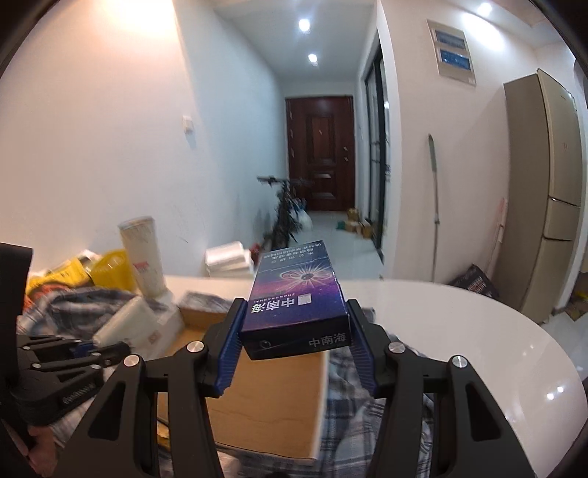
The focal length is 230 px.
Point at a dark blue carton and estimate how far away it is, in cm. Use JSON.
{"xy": [297, 311], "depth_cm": 9.6}
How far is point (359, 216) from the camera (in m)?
3.396
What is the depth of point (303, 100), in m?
3.415
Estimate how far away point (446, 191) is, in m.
1.172
